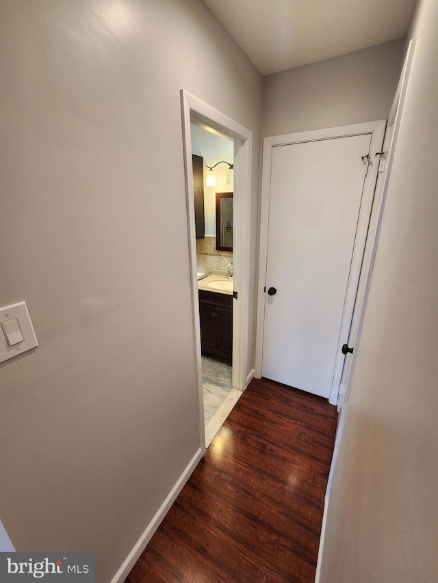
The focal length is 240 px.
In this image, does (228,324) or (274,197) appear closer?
(274,197)

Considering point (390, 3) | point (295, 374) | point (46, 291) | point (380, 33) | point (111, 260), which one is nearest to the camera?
point (46, 291)

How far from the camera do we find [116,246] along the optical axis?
845mm

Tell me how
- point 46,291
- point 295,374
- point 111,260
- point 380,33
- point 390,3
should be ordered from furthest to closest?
point 295,374 → point 380,33 → point 390,3 → point 111,260 → point 46,291

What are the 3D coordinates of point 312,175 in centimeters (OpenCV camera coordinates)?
(67, -84, 170)

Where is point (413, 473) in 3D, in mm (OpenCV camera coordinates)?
(238, 223, 289)

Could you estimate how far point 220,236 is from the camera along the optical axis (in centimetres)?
275

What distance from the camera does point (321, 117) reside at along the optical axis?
62.6 inches

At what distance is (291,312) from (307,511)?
1.28 m

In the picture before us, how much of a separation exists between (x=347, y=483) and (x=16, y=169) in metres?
1.30

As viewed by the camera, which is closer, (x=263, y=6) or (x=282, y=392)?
(x=263, y=6)

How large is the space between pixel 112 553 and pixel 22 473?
2.28 feet

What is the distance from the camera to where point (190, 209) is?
1.18 m

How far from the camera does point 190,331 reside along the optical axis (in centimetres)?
132

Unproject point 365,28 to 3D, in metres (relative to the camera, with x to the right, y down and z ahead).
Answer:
(0.78, -1.40, 1.25)

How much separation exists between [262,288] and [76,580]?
1.88 meters

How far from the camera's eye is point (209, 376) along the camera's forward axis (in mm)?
2389

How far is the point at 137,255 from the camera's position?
0.93 metres

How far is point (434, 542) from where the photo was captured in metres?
0.22

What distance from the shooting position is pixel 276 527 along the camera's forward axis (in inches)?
49.6

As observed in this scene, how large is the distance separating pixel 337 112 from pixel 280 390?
222 cm

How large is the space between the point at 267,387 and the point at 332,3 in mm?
2544
